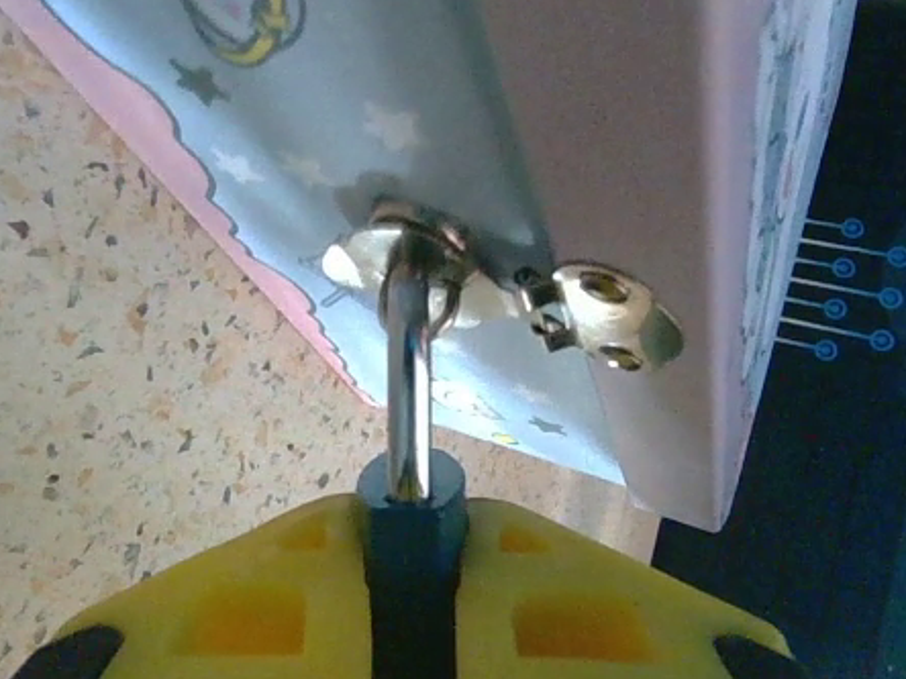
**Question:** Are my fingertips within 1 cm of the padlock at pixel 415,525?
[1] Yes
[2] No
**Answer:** 2

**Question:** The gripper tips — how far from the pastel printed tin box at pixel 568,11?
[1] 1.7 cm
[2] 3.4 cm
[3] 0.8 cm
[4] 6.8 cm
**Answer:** 4

